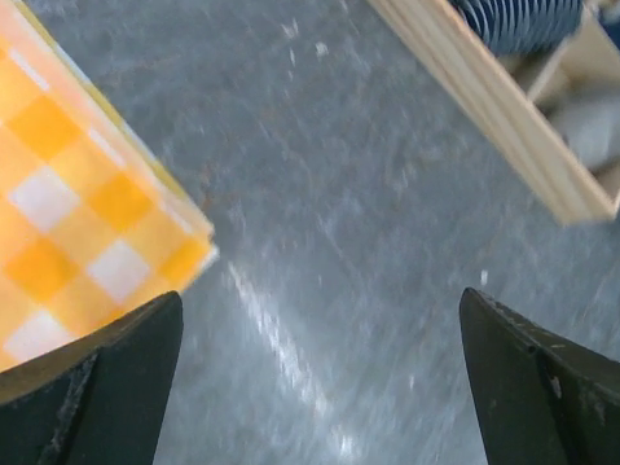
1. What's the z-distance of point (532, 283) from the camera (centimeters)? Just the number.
39.9
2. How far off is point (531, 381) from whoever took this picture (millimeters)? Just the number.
96
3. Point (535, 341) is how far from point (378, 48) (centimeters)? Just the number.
30.3
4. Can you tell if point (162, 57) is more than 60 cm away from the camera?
no
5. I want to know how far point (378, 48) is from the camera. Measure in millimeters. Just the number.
362
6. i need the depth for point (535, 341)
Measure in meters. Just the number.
0.101
